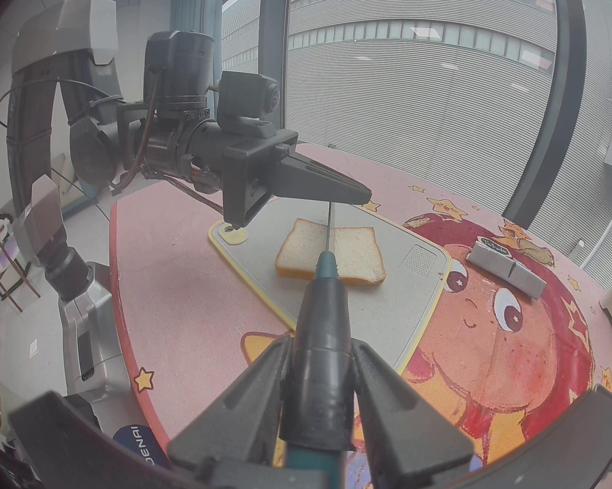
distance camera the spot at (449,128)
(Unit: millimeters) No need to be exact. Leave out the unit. 596
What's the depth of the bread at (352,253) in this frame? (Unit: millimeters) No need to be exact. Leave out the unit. 192
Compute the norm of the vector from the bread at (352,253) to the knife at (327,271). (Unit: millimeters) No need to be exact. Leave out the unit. 99
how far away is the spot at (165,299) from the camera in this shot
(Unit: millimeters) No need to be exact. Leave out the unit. 164
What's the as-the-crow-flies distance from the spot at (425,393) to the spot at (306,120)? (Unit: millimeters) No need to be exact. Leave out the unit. 1361
